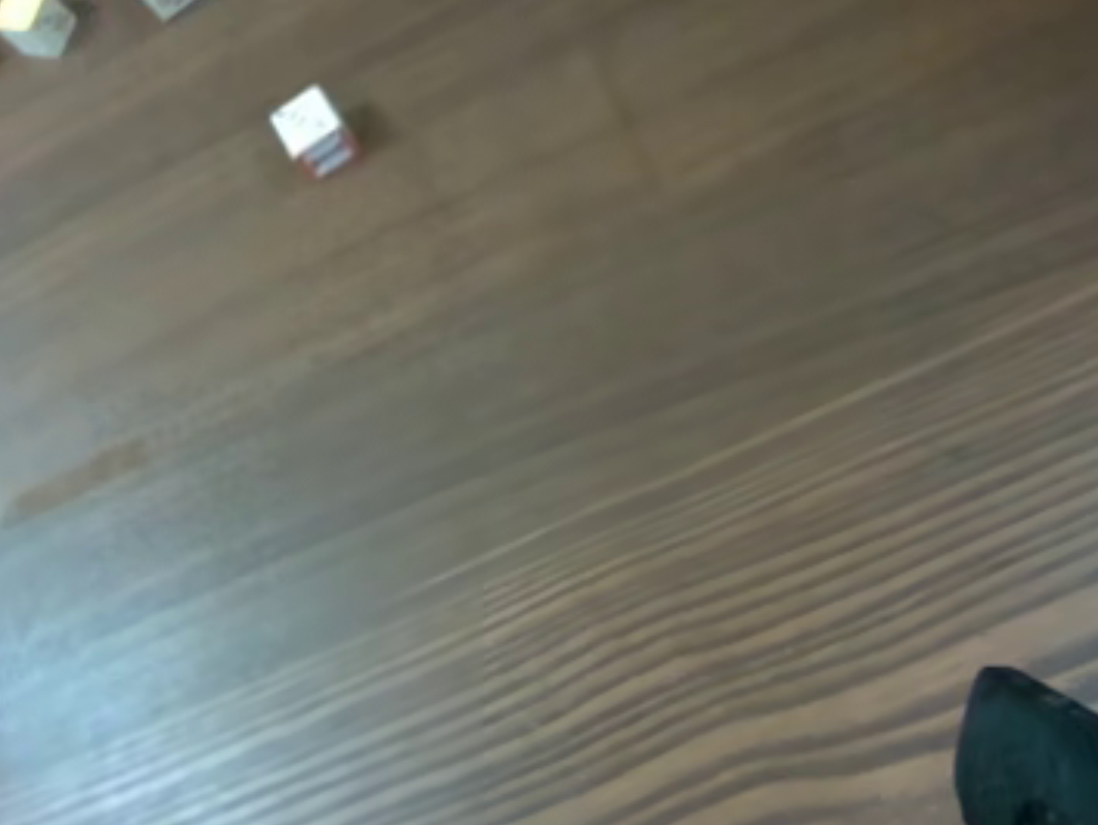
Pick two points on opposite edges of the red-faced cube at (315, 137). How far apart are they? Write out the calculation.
Physical size ≈ 4.2 cm
Edge pixels: (291, 100), (338, 170)
Size in the image = √((338 - 291)² + (170 - 100)²) = 84 px
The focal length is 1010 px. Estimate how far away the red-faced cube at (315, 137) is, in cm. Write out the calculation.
Depth = focal length × physical size / size in the image = 1010 × 4.2 / 84 = 50.5 cm
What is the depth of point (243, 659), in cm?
45.9
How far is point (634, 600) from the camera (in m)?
0.42
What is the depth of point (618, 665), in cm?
41.6
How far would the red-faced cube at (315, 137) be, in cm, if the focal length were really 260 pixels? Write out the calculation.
Depth = focal length × physical size / size in the image = 260 × 4.2 / 84 = 13.0 cm
